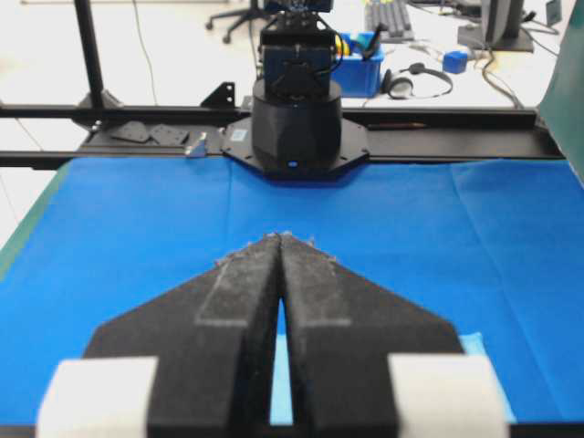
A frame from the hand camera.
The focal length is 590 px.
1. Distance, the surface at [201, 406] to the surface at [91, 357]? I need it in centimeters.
Straight line: 1.6cm.
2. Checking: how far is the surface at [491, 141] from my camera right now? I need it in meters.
The camera is 0.775m from the surface at [491, 141].
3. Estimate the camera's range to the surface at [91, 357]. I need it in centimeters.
It's roughly 7.9cm from the lens.
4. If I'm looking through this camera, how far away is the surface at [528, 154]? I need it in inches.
The camera is 29.2in from the surface at [528, 154].
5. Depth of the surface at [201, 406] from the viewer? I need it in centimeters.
I'd say 7.6cm.
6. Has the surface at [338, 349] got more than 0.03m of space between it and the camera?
yes
